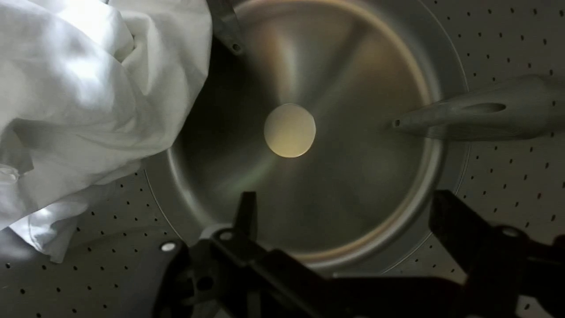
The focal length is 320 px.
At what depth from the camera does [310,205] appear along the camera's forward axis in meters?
0.479

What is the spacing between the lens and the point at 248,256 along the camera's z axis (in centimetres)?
10.1

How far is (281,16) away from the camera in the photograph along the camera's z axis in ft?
1.591

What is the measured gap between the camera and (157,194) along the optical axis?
51.3 cm

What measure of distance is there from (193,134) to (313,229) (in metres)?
0.244

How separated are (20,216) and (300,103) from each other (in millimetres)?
358

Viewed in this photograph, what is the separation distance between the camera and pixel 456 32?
1.295ft

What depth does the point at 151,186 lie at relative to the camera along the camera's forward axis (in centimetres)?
51.1

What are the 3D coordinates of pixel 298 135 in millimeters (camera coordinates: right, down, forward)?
(20, -37, 499)

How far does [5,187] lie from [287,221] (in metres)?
0.328

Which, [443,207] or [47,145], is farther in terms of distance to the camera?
[47,145]

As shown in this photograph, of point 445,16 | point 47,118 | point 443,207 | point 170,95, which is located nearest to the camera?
point 443,207

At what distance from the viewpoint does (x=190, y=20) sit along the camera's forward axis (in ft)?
1.044

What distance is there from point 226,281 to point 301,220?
1.207ft

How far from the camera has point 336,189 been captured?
46.9 cm

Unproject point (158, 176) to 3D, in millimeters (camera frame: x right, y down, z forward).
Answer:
(-202, 26, 517)

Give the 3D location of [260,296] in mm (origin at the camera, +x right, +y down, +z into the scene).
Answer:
(-7, 41, 97)

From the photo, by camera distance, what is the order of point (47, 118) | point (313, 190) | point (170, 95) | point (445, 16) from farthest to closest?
point (313, 190) → point (445, 16) → point (170, 95) → point (47, 118)

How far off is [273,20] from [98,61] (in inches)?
11.96

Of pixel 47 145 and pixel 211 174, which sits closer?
pixel 47 145

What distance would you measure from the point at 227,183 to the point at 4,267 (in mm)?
282

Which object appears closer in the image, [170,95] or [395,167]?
[170,95]

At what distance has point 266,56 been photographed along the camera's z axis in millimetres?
499
